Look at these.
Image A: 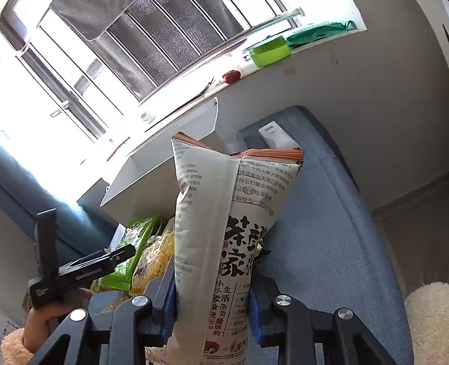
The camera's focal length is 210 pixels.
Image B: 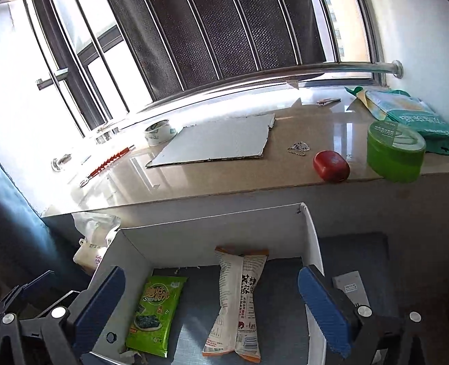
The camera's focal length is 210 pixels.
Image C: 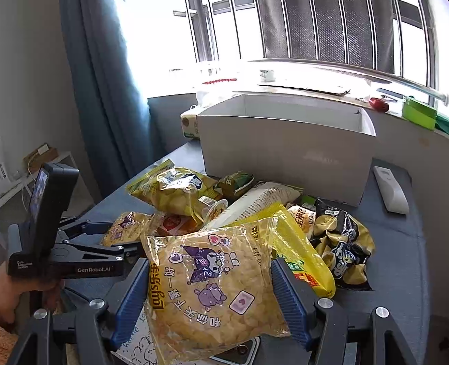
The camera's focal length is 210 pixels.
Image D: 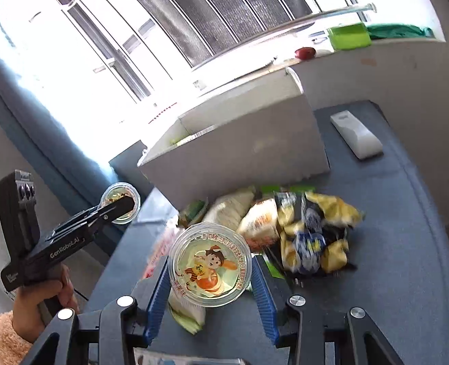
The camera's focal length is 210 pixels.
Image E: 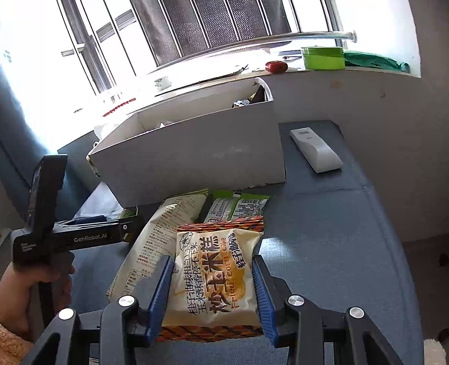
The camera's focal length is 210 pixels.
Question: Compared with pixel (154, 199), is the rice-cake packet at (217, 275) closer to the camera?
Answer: Yep

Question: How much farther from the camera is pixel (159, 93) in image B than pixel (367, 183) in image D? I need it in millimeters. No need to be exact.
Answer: 452 mm

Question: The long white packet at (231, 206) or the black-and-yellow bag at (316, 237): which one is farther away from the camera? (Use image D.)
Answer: The long white packet

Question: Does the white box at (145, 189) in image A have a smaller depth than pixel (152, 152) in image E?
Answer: Nope

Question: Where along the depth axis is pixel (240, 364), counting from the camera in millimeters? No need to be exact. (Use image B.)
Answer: ~194 mm

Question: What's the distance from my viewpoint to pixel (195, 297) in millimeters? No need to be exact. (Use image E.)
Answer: ~90 mm

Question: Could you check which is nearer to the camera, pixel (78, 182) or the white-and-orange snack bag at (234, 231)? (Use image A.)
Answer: The white-and-orange snack bag at (234, 231)

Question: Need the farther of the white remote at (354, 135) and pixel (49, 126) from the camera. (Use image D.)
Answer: Pixel (49, 126)

